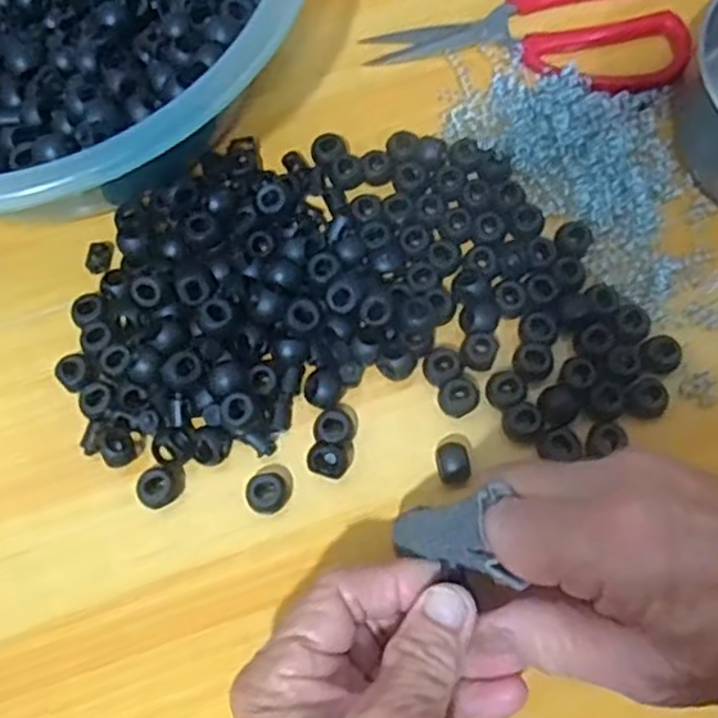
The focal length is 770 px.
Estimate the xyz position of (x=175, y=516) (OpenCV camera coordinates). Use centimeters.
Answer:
(-8.0, 6.9, 33.8)

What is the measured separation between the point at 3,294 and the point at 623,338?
0.961ft

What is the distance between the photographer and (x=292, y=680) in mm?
255

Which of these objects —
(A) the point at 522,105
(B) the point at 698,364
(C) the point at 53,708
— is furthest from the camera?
(A) the point at 522,105

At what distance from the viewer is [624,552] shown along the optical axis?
23.0 cm

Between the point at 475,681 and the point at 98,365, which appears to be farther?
the point at 98,365

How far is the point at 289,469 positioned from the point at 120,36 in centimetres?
21.4

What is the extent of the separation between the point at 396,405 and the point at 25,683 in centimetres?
19.3

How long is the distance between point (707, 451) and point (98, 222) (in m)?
0.301

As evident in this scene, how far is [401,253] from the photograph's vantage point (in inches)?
14.30

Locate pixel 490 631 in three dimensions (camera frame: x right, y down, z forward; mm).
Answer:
(46, 95, 272)

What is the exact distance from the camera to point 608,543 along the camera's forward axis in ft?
0.760

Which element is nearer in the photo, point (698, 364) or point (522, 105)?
point (698, 364)

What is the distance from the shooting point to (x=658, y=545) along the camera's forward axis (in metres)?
0.227

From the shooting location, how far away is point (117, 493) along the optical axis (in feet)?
1.111

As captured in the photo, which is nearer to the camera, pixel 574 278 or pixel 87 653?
pixel 87 653

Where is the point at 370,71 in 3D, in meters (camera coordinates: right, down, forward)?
(0.006, -0.155, 0.410)

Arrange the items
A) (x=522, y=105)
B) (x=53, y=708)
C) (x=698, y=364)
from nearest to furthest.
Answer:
(x=53, y=708) < (x=698, y=364) < (x=522, y=105)

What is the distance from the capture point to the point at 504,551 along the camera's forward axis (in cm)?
25.6

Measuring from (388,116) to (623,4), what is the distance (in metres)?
0.143

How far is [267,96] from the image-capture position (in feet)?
1.330

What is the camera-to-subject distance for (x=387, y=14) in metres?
0.423

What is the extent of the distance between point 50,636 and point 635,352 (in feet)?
0.914
